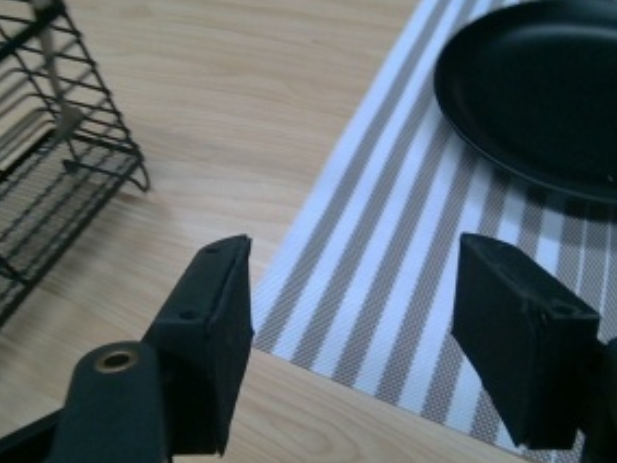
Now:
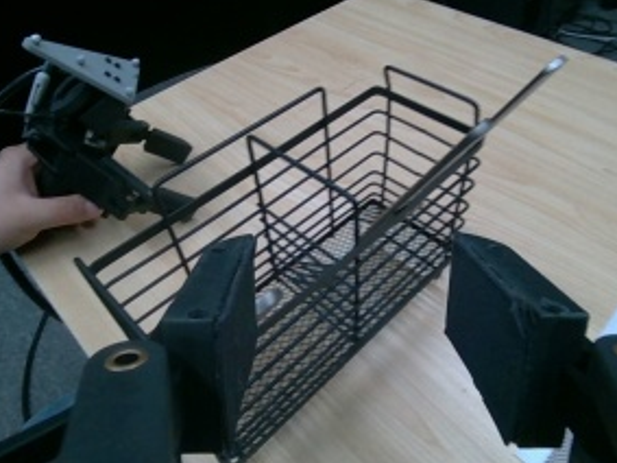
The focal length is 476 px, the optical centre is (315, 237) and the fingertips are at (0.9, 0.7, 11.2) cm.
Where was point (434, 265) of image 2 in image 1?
[120, 174]
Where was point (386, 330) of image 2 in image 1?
[77, 254]
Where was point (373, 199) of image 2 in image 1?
[50, 129]
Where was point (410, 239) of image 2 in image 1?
[84, 153]
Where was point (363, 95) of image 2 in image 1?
out of view
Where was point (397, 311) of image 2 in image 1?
[87, 233]
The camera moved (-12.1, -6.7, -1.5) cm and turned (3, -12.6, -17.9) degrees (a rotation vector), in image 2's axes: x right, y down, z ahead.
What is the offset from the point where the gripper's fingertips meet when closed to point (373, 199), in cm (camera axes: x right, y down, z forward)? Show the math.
Same point in image 1: (50, 129)
Lens distortion: small
Corrected for the turn = (50, 129) rotated by (-3, 12.6, 17.9) degrees = (211, 109)
Parallax in x = 211 - 373 = -162 px
Pixels from centre = 211 - 315 = -104 px
Depth = (focal length * move right - pixels from centre * move ahead) / parallax = (476 * (-12.1) - (-104) * (-1.5)) / (-162) = (-5759.6 - 156) / (-162) = -5915.6 / (-162) = 36.5 cm
Right of the camera = (x - centre x) * depth / focal length = (373 - 315) * 36.5 / 476 = 4.4 cm
Down from the camera = (y - centre y) * depth / focal length = (199 - 237) * 36.5 / 476 = -2.9 cm
From the fingertips = (right, down, depth) - fingertips = (4.4, -2.9, 36.5) - (0.9, 0.7, 11.2) = (3.5, -3.6, 25.3) cm
Would closing now pinch that exact spot? no
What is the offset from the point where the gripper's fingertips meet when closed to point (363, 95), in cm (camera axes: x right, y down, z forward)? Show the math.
Same point in image 1: out of view, so can't triangulate
Depth ≈ 29.2 cm
Right of the camera = (x - centre x) * depth / focal length = (363 - 315) * 29.2 / 476 = 2.9 cm
Down from the camera = (y - centre y) * depth / focal length = (95 - 237) * 29.2 / 476 = -8.7 cm
From the fingertips = (right, down, depth) - fingertips = (2.9, -8.7, 29.2) - (0.9, 0.7, 11.2) = (2.0, -9.4, 18.0) cm
Would closing now pinch that exact spot? no
